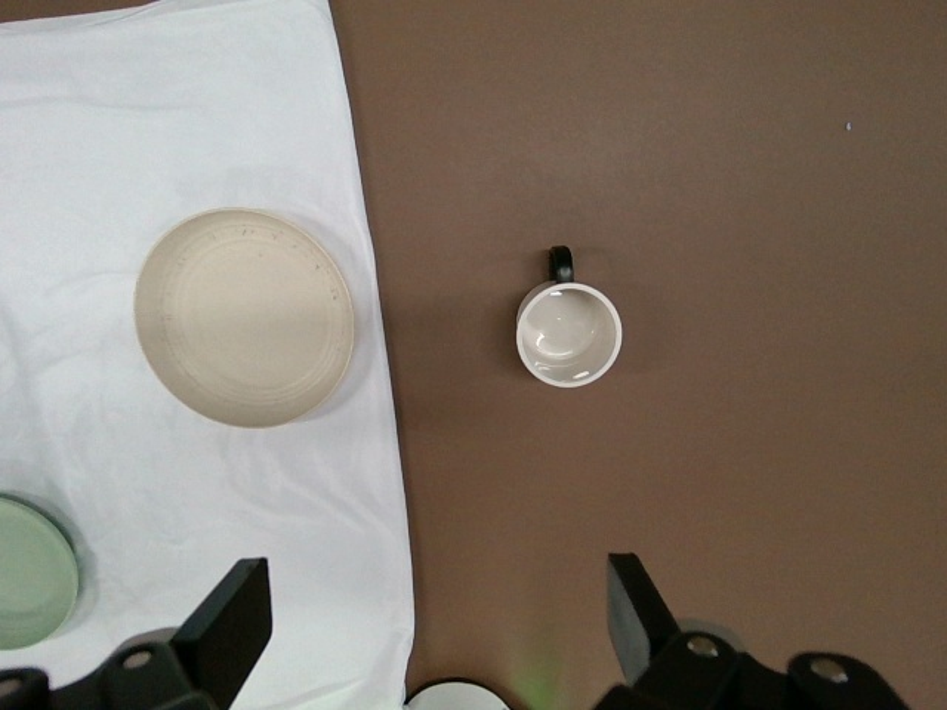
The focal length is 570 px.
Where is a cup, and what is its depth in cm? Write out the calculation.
Location: (567, 321)
Endpoints: (532, 289), (601, 375)
Span in pixels = √((601 − 532)² + (375 − 289)²) = 110 px
Actual span ≈ 11.1 cm
Distance = focal length × actual span / span in pixels = 570 × 11.1 / 110 = 57.5 cm
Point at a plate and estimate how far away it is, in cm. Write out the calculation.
Location: (244, 317)
Endpoints: (135, 318), (352, 318)
Span in pixels = 352 − 135 = 217 px
Actual span ≈ 22.2 cm
Distance = focal length × actual span / span in pixels = 570 × 22.2 / 217 = 58.3 cm
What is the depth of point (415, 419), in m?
0.631
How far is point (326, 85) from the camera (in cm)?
54.9
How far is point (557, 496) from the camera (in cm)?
64.7
